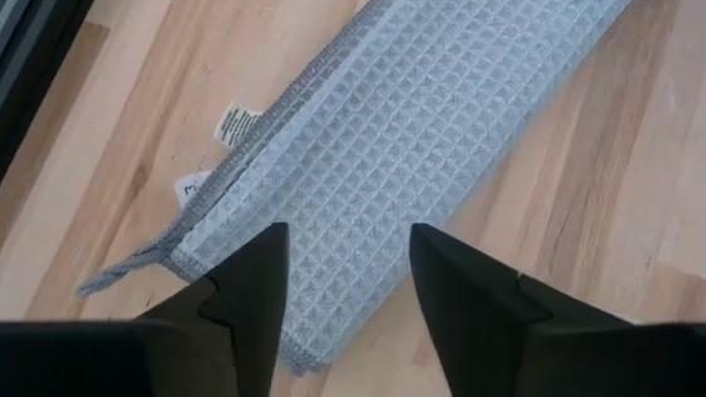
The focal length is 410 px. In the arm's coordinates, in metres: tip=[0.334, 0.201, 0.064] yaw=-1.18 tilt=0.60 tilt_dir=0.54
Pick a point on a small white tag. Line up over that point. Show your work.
Small white tag: pixel (240, 119)
Where the gripper would land: (355, 256)
Error right in the image ≈ -0.052 m
Error up in the image ≈ 0.063 m
Image right, in the arm's axes = (cos(yaw), sin(yaw)) = (cos(-1.18), sin(-1.18)) = (0.381, -0.925)
Image up, in the arm's axes = (-sin(yaw), cos(yaw)) = (0.925, 0.381)
Move = error right × image right + error up × image up = -0.052 × (0.381, -0.925) + 0.063 × (0.925, 0.381) = (0.038, 0.072) m
Target = tip + move = (0.334, 0.201) + (0.038, 0.072) = (0.372, 0.273) m
Length of the move = √(0.038² + 0.072²) = 0.081 m
Lined up before the move (within 0.02 m)? 0.081 ≥ 0.02, so no
